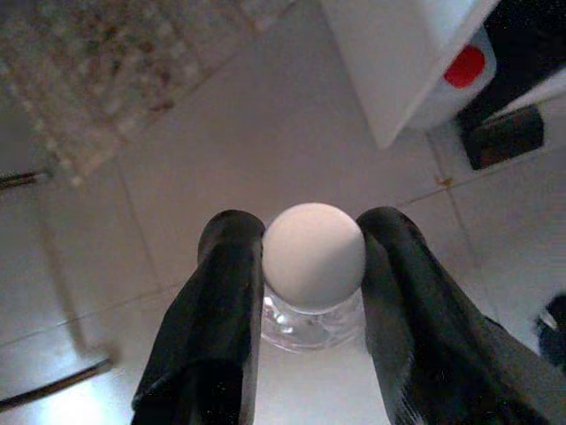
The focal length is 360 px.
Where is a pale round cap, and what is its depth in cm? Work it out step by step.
Pixel: (313, 243)
Edges: (313, 203), (313, 312)
Apparent size = 312 - 203 = 109 px
Real size ≈ 2.6 cm
Distance from the camera = focal length × real size / apparent size = 360 × 2.6 / 109 = 8.6 cm
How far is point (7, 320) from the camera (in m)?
0.796
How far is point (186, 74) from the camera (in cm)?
70.5
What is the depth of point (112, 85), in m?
0.732
